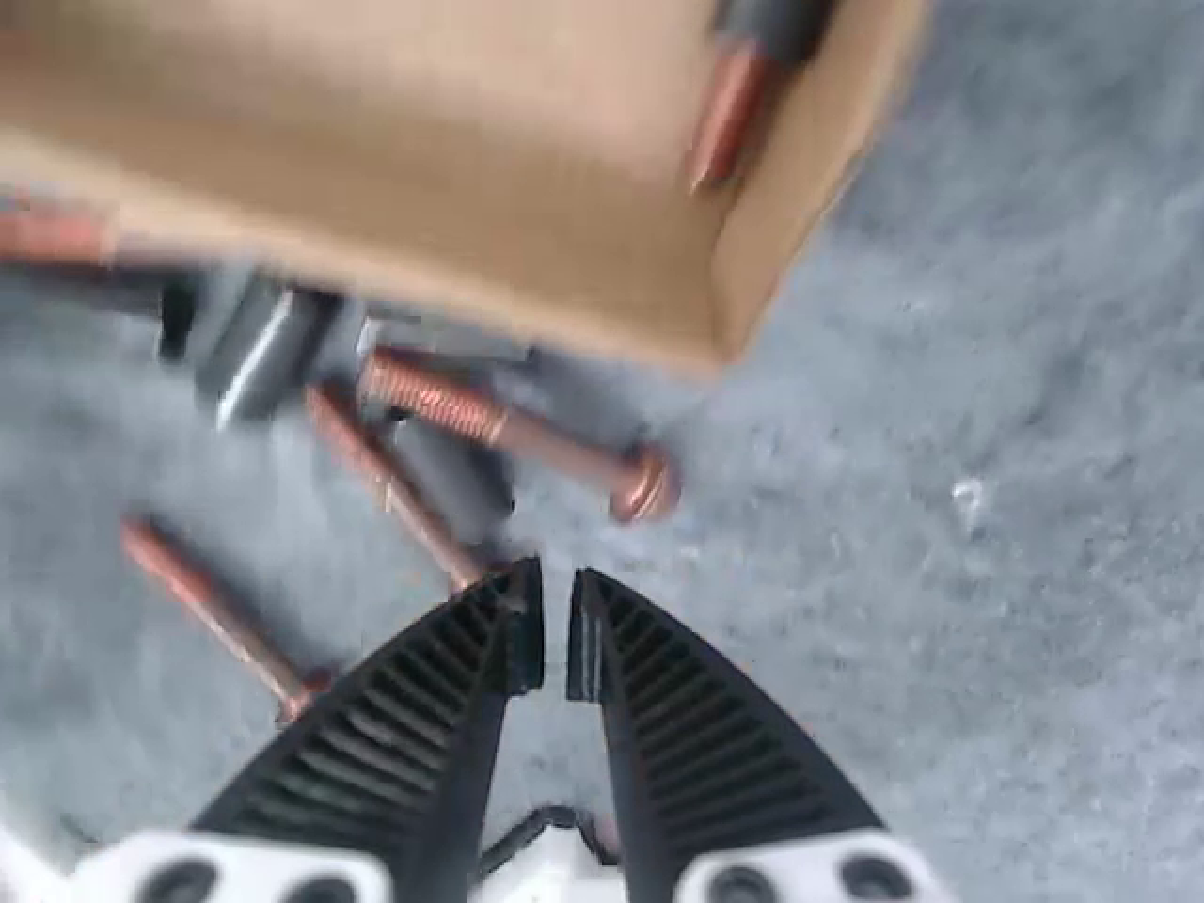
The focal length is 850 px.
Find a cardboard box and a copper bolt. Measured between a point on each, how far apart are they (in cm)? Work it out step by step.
Cardboard box: pixel (471, 158), depth ~ 16.6 cm
Copper bolt: pixel (642, 480), depth ~ 18.8 cm
Gap across the image ~ 7.2 cm
Depth gap = 18.8 - 16.6 = 2.2 cm
Straight-line distance = sqrt(gap across the image**2 + depth gap**2) = sqrt(7.2**2 + 2.2**2) = 7.5 cm
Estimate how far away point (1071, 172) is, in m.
0.17
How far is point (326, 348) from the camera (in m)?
0.19
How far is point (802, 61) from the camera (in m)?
0.15
